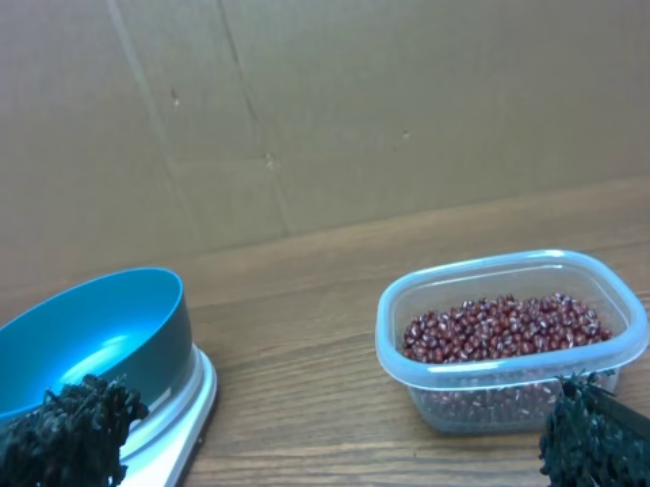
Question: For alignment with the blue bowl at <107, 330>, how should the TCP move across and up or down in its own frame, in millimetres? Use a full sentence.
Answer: It's 218 millimetres to the left and 169 millimetres down in the gripper's frame.

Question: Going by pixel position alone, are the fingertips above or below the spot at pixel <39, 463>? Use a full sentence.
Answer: In the photo, the fingertips are above the spot at pixel <39, 463>.

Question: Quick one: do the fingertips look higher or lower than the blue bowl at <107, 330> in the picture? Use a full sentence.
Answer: In the picture, the fingertips appear lower than the blue bowl at <107, 330>.

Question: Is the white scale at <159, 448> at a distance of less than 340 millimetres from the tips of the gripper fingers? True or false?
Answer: true

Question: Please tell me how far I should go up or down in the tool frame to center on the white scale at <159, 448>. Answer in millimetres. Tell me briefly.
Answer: It's 189 millimetres down in the gripper's frame.

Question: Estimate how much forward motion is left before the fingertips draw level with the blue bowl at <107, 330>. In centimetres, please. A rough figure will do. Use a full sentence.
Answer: The fingertips would draw even with the blue bowl at <107, 330> after a forward move of 26 centimetres.

